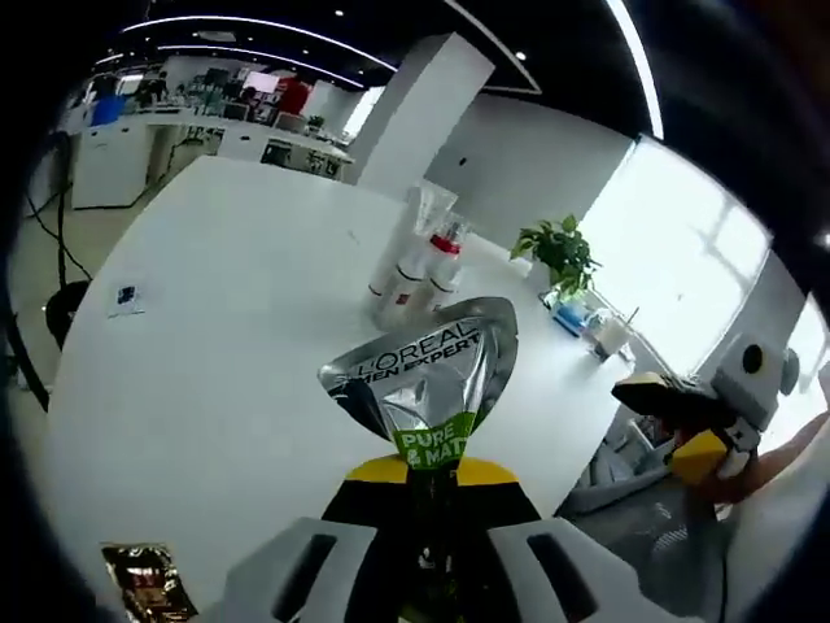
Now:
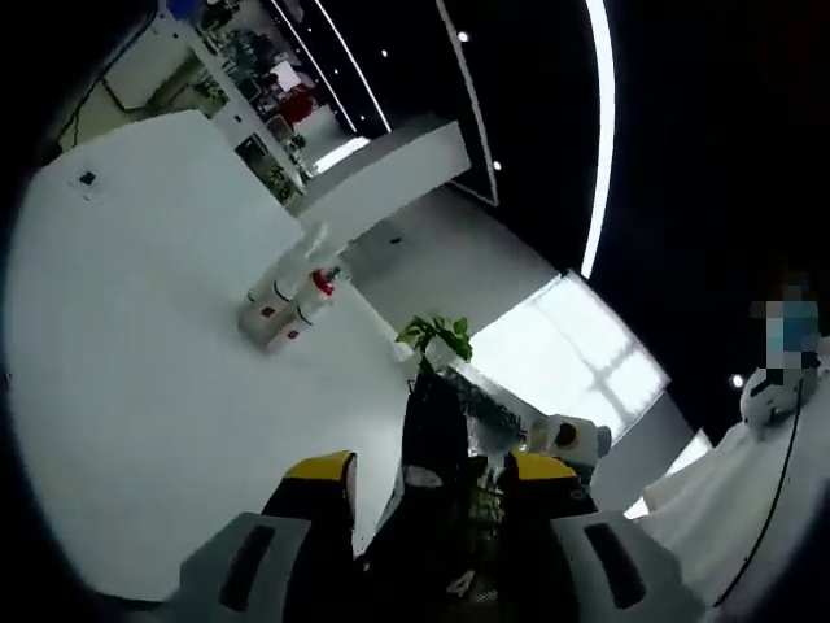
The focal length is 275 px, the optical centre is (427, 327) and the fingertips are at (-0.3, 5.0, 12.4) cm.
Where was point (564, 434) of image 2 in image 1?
[750, 358]
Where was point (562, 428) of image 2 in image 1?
[747, 352]
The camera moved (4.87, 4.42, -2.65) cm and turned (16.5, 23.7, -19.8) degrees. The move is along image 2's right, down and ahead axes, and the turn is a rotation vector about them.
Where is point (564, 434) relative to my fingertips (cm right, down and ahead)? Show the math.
Match in image 1: (750, 358)
Lens distortion: too large to triangulate
Estimated depth ≈ 21.8 cm
Right of the camera ≈ 12.8 cm
Down from the camera ≈ 9.9 cm
From the fingertips = (right, down, depth) - fingertips = (12.8, 9.9, 21.8) - (-0.3, 5.0, 12.4) = (13.1, 4.9, 9.4) cm
Would the fingertips close on that exact spot? no
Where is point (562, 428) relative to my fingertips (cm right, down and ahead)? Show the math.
Match in image 1: (747, 352)
Lens distortion: too large to triangulate
Estimated depth ≈ 22.2 cm
Right of the camera ≈ 12.6 cm
Down from the camera ≈ 9.4 cm
From the fingertips = (right, down, depth) - fingertips = (12.6, 9.4, 22.2) - (-0.3, 5.0, 12.4) = (12.9, 4.4, 9.8) cm
Would the fingertips close on that exact spot? no
